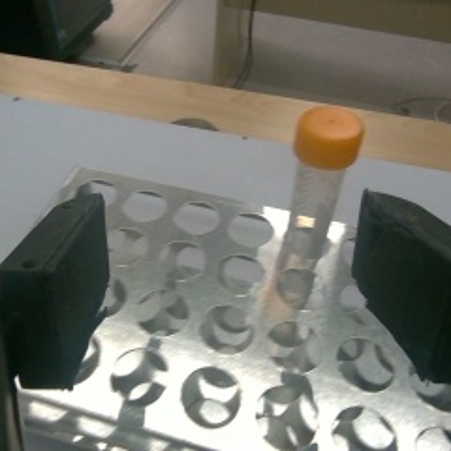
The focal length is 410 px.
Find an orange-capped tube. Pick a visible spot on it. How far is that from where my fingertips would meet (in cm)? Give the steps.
Where the fingertips would meet: at (234, 249), depth: about 11.2 cm
Orange-capped tube: at (327, 136), depth: about 12.4 cm
Ahead = object depth - fingertip depth = 12.4 - 11.2 = 1.2 cm
Right of the fingertips: about 2.9 cm
Down from the fingertips: about -3.4 cm
Total distance = sqrt(ahead^2 + right^2 + down^2) = sqrt(1.2^2 + 2.9^2 + (-3.4)^2) = 4.6 cm
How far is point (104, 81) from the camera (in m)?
0.416
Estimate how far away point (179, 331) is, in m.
0.138
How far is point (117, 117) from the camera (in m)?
0.339
